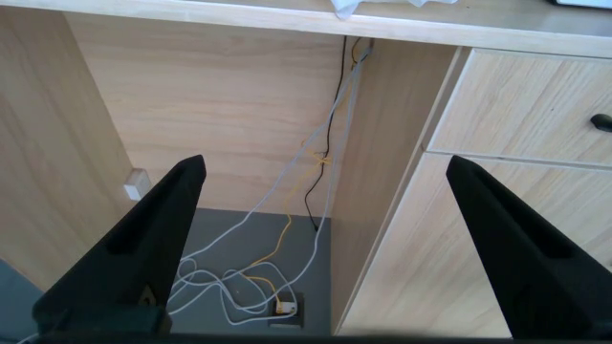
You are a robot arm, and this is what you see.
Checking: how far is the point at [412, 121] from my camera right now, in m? 0.427 meters
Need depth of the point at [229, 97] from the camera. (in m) 0.909 meters
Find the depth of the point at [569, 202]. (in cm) 42.1 centimeters
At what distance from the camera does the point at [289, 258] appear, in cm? 114.8 centimeters
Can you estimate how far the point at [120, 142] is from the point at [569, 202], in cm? 112.7 centimeters
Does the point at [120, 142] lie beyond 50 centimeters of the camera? yes
